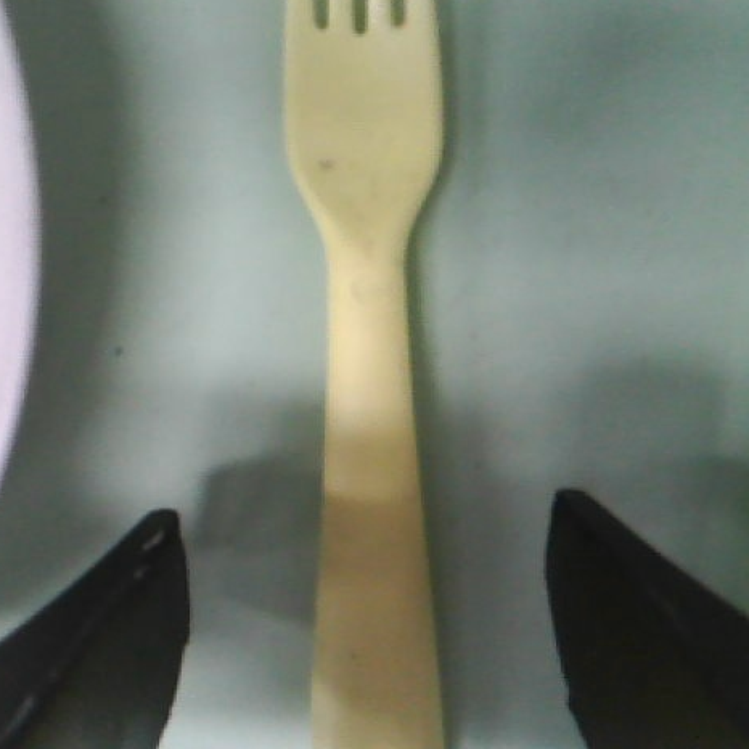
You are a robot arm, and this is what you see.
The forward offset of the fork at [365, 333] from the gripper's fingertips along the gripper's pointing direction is 0.02 m.
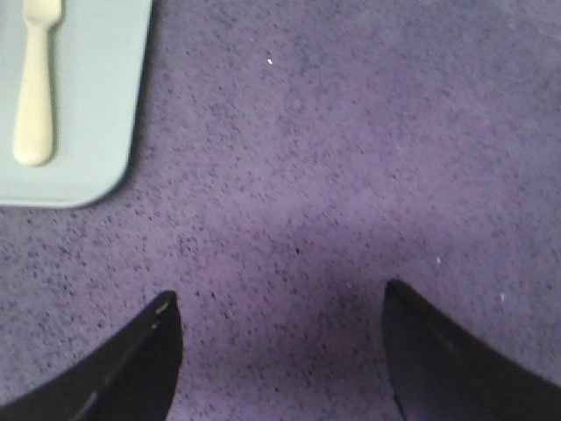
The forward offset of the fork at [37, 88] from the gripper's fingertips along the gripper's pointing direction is 0.20 m.
